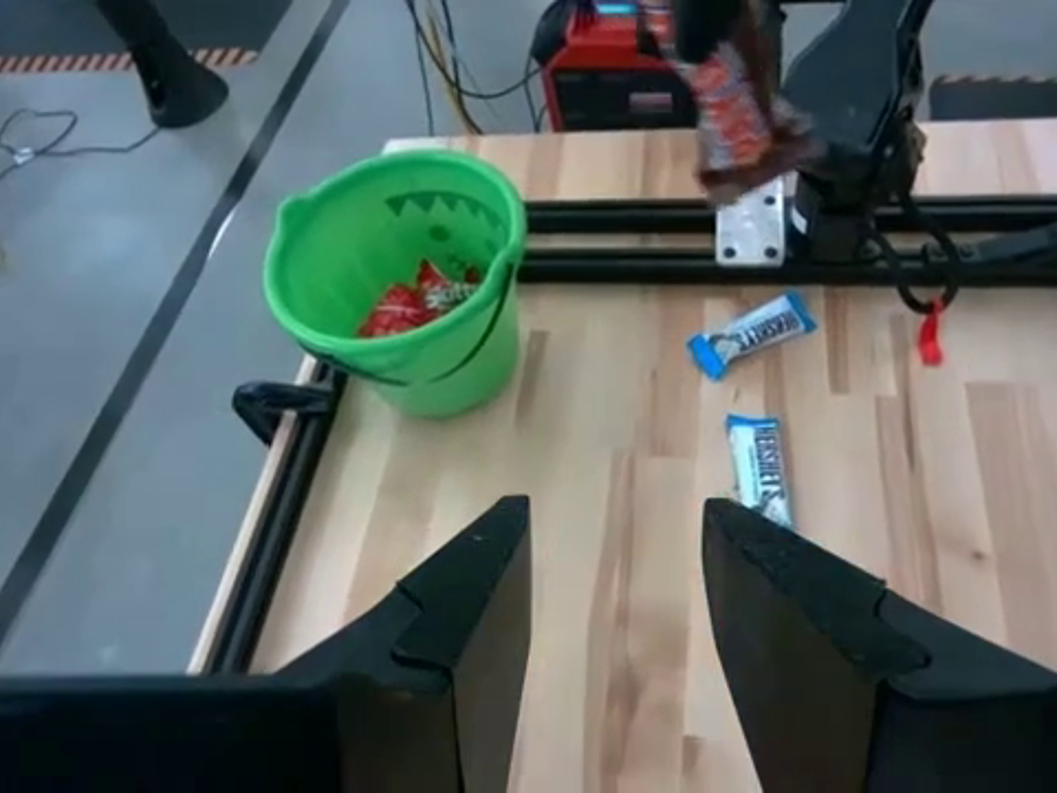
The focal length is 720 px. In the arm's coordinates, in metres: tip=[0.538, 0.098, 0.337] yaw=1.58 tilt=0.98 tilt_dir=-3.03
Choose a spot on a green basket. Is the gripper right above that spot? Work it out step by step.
Green basket: pixel (419, 205)
Where the gripper would land: below the picture
Error right in the picture ≈ -0.143 m
Error up in the picture ≈ 0.362 m
Picture right, in the arm's axes = (cos(yaw), sin(yaw)) = (cos(1.58), sin(1.58)) = (-0.009, 1.000)
Picture up, in the arm's axes = (-sin(yaw), cos(yaw)) = (-1.000, -0.009)
Move = error right × picture right + error up × picture up = -0.143 × (-0.009, 1.000) + 0.362 × (-1.000, -0.009) = (-0.361, -0.146) m
Target = tip + move = (0.538, 0.098) + (-0.361, -0.146) = (0.177, -0.048) m
Distance to move = √((-0.361)² + (-0.146)²) = 0.389 m
Lined up (within 0.02 m)? 0.389 ≥ 0.02, so no
